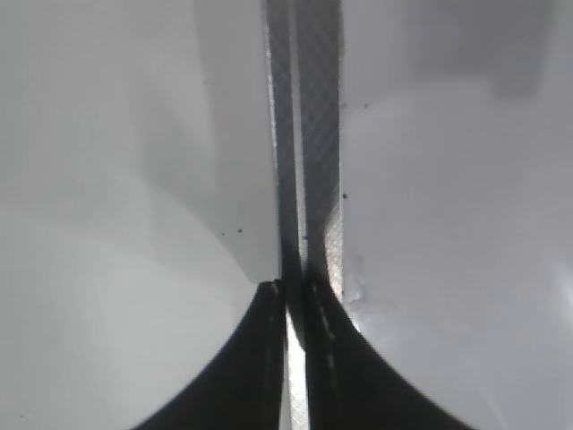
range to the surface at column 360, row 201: 122 mm.
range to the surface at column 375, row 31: 104 mm.
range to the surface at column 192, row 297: 132 mm.
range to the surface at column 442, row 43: 106 mm.
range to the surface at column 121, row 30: 103 mm.
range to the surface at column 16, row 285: 127 mm.
